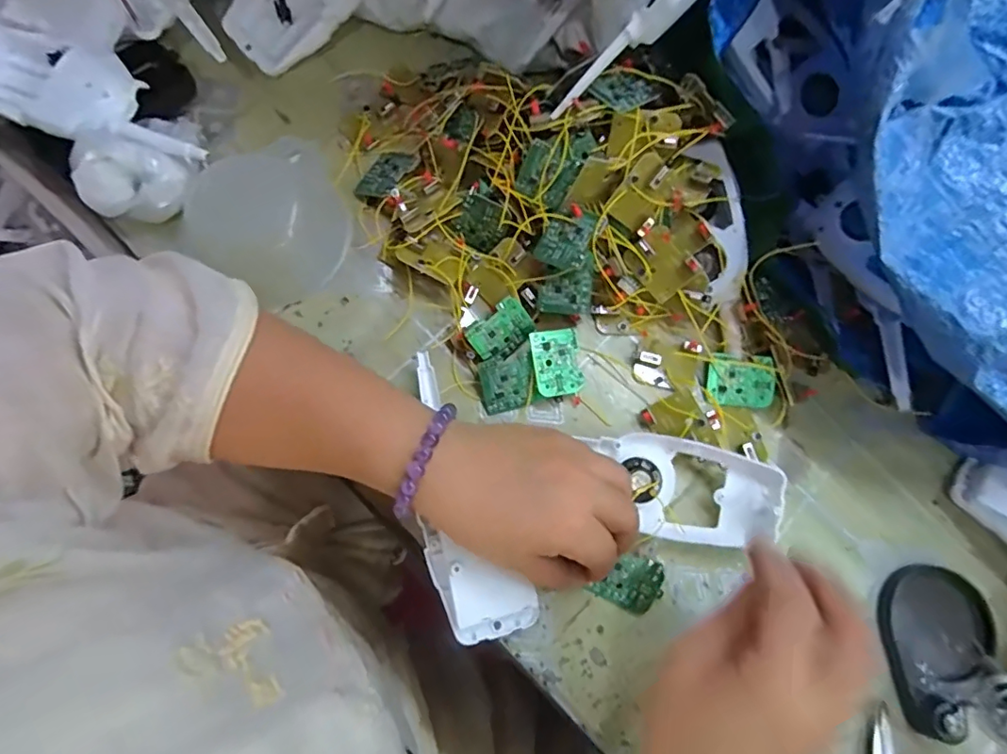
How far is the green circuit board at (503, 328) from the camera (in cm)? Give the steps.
Edge pixels: (474, 352), (526, 311)
True span ≈ 4.3 cm
Span in the image = √((526 − 474)² + (352 − 311)²) = 66 px
Focal length ≈ 530 px
Distance from the camera = focal length × true span ÷ span in the image = 530 × 4.3 ÷ 66 = 34.5 cm
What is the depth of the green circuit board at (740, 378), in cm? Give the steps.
Edge pixels: (705, 382), (776, 382)
True span ≈ 4.7 cm
Span in the image = 776 − 705 = 71 px
Distance from the camera = focal length × true span ÷ span in the image = 530 × 4.7 ÷ 71 = 35.1 cm
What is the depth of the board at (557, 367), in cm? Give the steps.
Edge pixels: (552, 330), (562, 396)
True span ≈ 4.4 cm
Span in the image = √((562 − 552)² + (396 − 330)²) = 67 px
Distance from the camera = focal length × true span ÷ span in the image = 530 × 4.4 ÷ 67 = 34.8 cm
